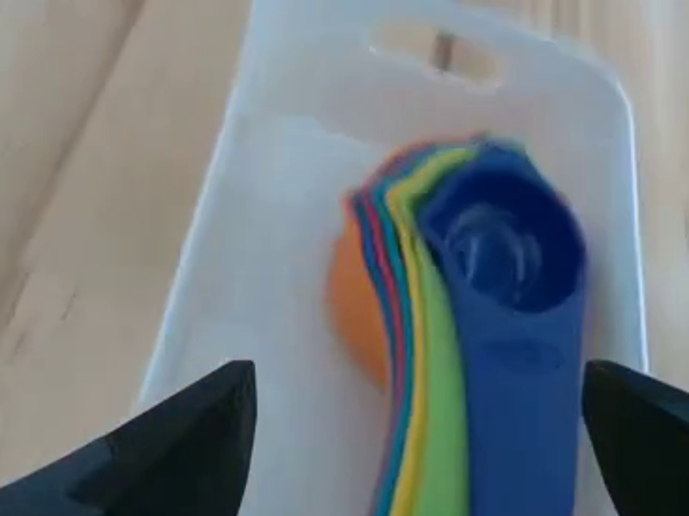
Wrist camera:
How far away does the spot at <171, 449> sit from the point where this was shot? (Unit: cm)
Around 7.1 cm
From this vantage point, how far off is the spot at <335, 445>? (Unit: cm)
Around 22.7 cm
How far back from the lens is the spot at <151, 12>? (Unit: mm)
Around 290 mm
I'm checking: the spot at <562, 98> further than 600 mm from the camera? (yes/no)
No
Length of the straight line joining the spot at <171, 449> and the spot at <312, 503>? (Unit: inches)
Around 6.3 in
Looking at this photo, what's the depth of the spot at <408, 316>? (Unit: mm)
Around 180 mm
